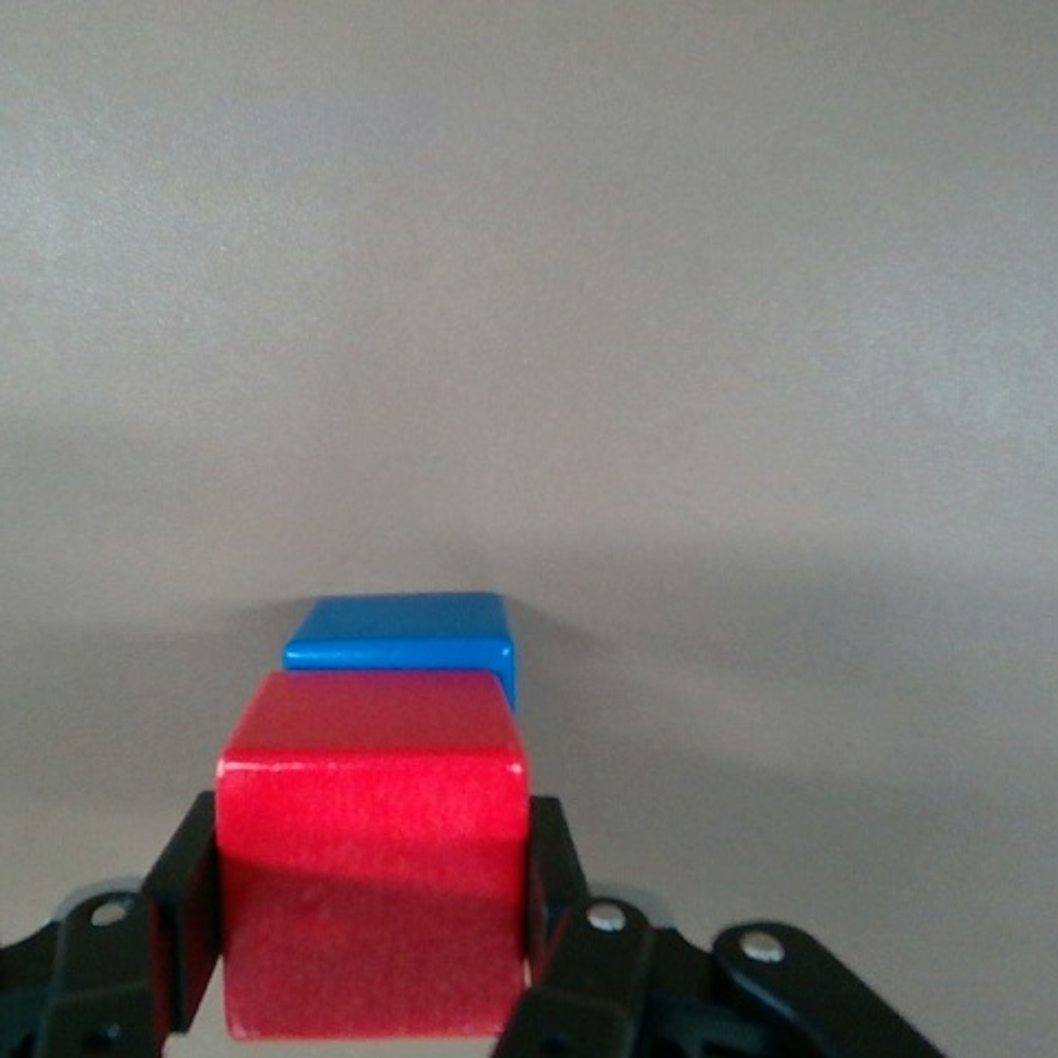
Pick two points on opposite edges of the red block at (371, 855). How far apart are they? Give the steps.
Real size: about 4.8 cm
Edges: (221, 855), (523, 855)
Size in the image = 523 - 221 = 302 px
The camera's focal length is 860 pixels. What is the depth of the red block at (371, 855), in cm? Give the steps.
Depth = focal length * real size / size in the image = 860 * 4.8 / 302 = 13.7 cm
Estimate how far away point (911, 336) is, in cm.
21.7
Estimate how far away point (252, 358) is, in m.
0.22
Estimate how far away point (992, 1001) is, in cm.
24.3
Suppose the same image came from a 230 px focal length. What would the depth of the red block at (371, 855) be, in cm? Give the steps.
Depth = focal length * real size / size in the image = 230 * 4.8 / 302 = 3.7 cm
